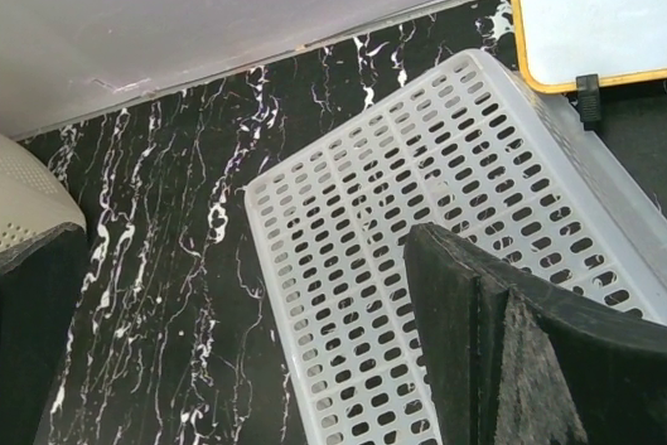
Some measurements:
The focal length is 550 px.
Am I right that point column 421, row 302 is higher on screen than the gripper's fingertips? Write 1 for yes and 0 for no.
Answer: 0
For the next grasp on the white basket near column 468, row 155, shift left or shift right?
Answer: right
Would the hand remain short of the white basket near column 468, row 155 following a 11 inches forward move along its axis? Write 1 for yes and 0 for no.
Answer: 0
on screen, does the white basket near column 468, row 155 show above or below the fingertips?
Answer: above
